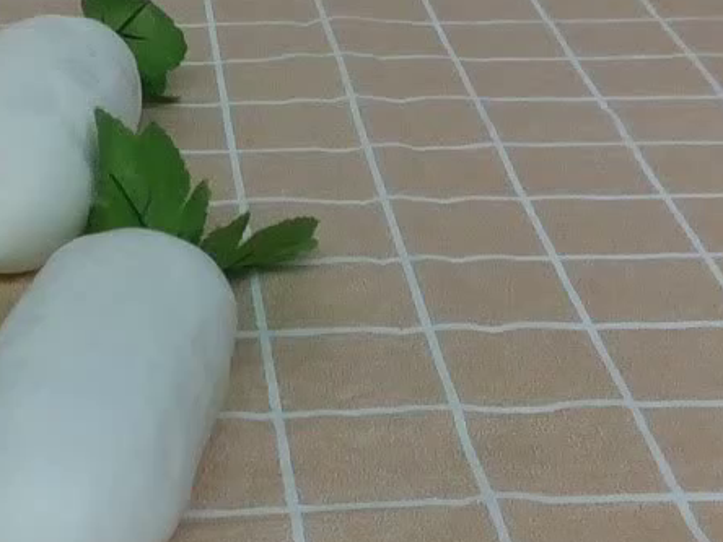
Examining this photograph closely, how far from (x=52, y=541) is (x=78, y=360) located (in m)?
0.04

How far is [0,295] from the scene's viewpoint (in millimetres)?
423

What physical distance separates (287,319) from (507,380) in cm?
6.5

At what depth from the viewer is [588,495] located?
0.37 m

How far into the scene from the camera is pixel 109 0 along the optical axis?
54.0 cm

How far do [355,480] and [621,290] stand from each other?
127mm

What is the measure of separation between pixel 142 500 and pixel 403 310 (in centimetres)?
14.6

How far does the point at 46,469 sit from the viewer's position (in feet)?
0.97

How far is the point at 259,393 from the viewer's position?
1.289 ft

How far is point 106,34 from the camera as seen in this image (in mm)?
468

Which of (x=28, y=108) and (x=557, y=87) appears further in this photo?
(x=557, y=87)

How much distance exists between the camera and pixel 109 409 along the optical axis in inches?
12.12

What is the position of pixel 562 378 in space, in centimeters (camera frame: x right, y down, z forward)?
(5.5, 3.0, 40.9)

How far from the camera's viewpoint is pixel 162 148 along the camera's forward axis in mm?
435

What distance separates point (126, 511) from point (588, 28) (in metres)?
0.39

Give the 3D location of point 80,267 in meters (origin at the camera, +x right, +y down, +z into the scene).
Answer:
(-0.067, -0.001, 0.349)

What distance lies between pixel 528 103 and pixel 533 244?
10.8 cm

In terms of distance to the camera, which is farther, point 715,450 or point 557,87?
point 557,87

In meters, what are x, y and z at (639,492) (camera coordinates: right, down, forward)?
(0.068, 0.055, 0.370)

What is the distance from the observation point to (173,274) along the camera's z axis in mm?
357
